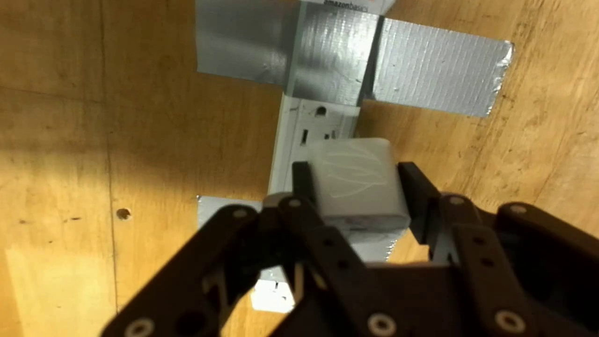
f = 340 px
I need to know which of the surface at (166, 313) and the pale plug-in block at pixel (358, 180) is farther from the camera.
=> The pale plug-in block at pixel (358, 180) is farther.
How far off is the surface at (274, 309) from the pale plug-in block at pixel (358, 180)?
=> ~140 mm
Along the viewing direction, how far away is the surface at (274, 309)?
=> That's 248 mm.
